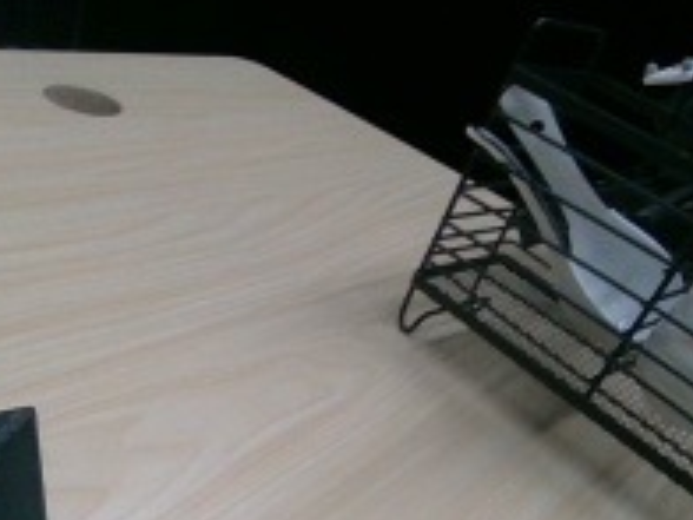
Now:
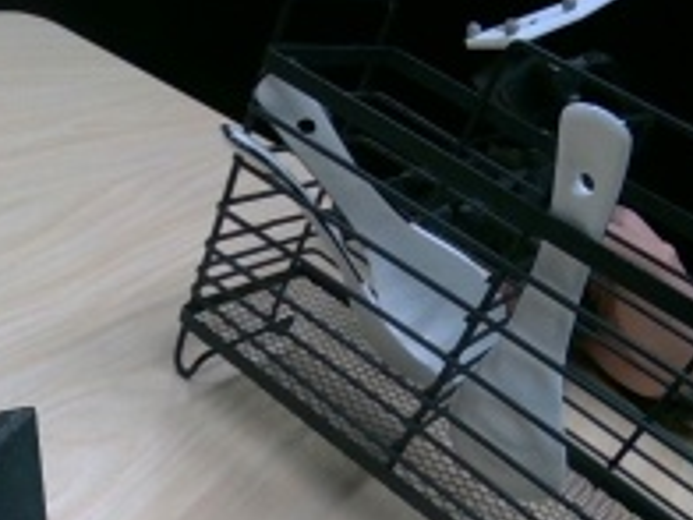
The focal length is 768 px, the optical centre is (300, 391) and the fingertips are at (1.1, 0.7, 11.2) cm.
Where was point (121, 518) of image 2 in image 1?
[364, 425]
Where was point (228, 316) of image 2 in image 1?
[459, 281]
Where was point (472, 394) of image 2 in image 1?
[665, 333]
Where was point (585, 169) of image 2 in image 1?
out of view
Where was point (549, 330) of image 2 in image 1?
out of view
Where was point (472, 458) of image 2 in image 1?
[662, 386]
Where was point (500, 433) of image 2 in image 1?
[687, 364]
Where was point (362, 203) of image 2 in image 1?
[577, 186]
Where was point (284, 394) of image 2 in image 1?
[501, 342]
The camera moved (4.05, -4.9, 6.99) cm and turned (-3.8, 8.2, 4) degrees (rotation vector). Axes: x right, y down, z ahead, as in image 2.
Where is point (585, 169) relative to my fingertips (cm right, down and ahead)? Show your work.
Same point in image 1: out of view, so can't triangulate
Estimated depth ≈ 18.0 cm
Right of the camera = (x - centre x) * depth / focal length = (585 - 300) * 18.0 / 768 = 6.7 cm
Down from the camera = (y - centre y) * depth / focal length = (169 - 391) * 18.0 / 768 = -5.2 cm
Offset = (right, down, depth) - fingertips = (6.7, -5.2, 18.0) - (1.1, 0.7, 11.2) = (5.6, -5.9, 6.8) cm
Is that point where the fingertips would close? no
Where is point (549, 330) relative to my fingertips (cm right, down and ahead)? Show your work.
Same point in image 1: out of view, so can't triangulate
Estimated depth ≈ 20.5 cm
Right of the camera = (x - centre x) * depth / focal length = (549 - 300) * 20.5 / 768 = 6.6 cm
Down from the camera = (y - centre y) * depth / focal length = (330 - 391) * 20.5 / 768 = -1.6 cm
Offset = (right, down, depth) - fingertips = (6.6, -1.6, 20.5) - (1.1, 0.7, 11.2) = (5.5, -2.3, 9.3) cm
Is that point where the fingertips would close? no
